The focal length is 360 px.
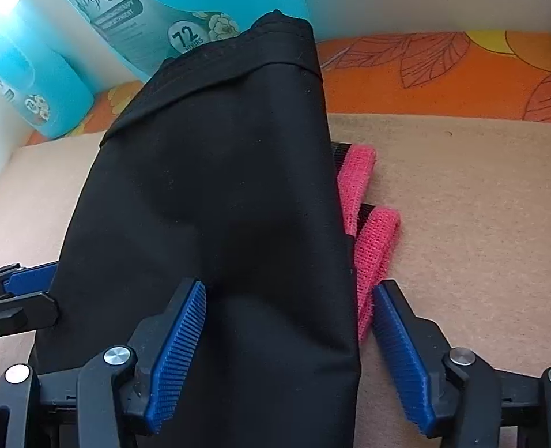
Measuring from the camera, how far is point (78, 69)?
41.5 cm

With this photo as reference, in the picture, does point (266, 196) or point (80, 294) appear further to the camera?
point (80, 294)

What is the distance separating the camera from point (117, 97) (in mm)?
405

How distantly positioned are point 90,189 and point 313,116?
13.7cm

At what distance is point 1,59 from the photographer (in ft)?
1.109

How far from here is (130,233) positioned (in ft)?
0.515

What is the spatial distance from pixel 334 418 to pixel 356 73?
200 mm

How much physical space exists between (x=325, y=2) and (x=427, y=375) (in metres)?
0.243

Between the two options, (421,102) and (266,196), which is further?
(421,102)

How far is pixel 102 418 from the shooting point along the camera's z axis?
0.181 ft

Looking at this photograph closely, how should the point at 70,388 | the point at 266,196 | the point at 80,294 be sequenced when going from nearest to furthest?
the point at 70,388, the point at 266,196, the point at 80,294

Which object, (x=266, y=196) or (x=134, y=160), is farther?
(x=134, y=160)

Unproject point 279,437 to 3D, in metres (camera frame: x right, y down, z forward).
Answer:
(0.001, 0.063, 0.091)

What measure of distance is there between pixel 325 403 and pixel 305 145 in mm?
83

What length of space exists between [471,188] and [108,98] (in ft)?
1.466

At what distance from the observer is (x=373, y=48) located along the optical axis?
21.8 cm

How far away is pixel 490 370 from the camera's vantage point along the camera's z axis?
6.6 cm

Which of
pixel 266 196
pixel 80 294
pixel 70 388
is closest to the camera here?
pixel 70 388

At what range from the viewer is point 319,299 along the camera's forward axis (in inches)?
4.02

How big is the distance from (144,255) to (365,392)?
0.353ft

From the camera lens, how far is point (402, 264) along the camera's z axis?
5.40 inches

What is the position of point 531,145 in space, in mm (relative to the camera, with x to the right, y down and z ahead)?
(120, -36, 132)

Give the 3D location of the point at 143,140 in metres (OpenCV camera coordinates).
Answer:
(-0.067, -0.042, 0.168)
